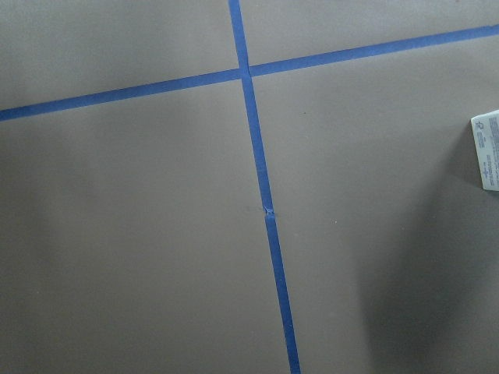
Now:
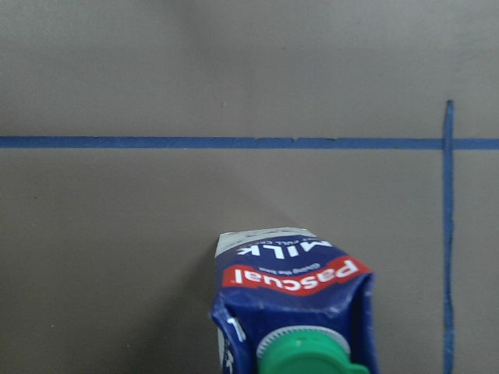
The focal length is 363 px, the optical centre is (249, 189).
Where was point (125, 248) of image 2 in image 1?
[388, 144]
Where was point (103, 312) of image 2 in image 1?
[377, 203]
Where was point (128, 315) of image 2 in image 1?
[399, 202]
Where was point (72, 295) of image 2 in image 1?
[349, 192]
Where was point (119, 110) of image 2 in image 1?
[367, 21]
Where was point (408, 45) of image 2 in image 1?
out of view
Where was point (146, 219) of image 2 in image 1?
[403, 115]
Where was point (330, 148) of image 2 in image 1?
out of view
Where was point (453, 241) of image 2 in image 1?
out of view
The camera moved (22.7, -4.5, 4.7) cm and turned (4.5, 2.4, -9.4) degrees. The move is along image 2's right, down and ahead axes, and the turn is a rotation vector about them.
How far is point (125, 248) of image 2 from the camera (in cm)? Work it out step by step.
In image 1: (388, 144)
Lens distortion: small
Without the rotation = (388, 144) rotated by (-4.5, -2.4, 9.4) degrees = (373, 195)
Shift in x = 373 - 125 = 248 px
Pixels from centre = 373 - 249 = 124 px
Depth = (focal length * move right - pixels from centre * move ahead) / shift = (363 * 22.7 - 124 * 4.7) / 248 = (8240.1 - 582.8) / 248 = 7657.3 / 248 = 30.9 cm
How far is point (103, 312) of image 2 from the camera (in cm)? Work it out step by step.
In image 1: (377, 203)
Lens distortion: small
Without the rotation = (377, 203) rotated by (-4.5, -2.4, 9.4) degrees = (355, 251)
Shift in x = 355 - 103 = 252 px
Pixels from centre = 355 - 249 = 106 px
Depth = (focal length * move right - pixels from centre * move ahead) / shift = (363 * 22.7 - 106 * 4.7) / 252 = (8240.1 - 498.2) / 252 = 7741.9 / 252 = 30.7 cm
